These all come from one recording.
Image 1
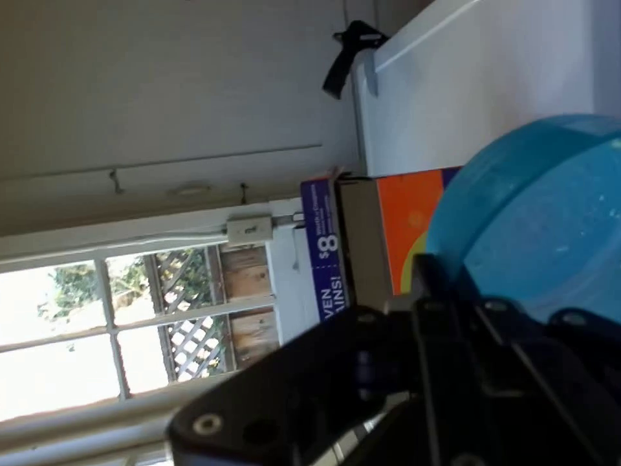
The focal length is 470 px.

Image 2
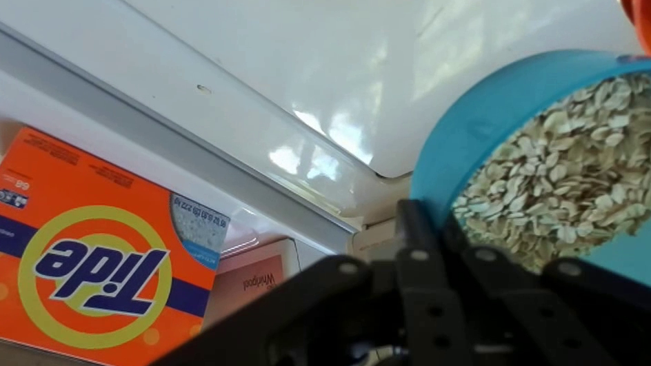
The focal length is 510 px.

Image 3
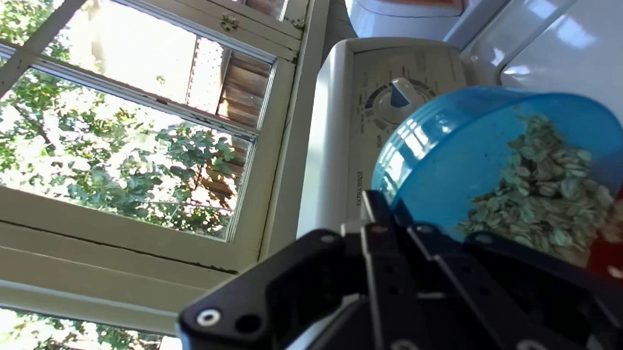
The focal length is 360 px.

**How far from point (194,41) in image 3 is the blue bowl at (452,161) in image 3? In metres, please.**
0.738 metres

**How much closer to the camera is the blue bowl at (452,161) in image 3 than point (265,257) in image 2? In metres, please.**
0.399 metres

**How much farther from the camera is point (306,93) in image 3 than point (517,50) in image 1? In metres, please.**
0.281 metres

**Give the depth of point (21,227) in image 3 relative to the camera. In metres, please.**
0.470 metres

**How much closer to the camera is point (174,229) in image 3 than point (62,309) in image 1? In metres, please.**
0.792 metres

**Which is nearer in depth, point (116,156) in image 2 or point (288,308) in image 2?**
point (288,308) in image 2

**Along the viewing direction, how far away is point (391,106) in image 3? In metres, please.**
0.435 metres

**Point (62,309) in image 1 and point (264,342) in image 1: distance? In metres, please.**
1.341 metres

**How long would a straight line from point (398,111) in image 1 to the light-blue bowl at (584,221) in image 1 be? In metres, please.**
0.713 metres

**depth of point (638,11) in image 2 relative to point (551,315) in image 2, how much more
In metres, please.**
0.085 metres

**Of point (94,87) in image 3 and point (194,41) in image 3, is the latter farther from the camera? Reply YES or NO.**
YES

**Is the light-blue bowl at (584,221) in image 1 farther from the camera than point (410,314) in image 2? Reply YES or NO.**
YES

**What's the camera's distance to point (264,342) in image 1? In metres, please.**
2.559 metres

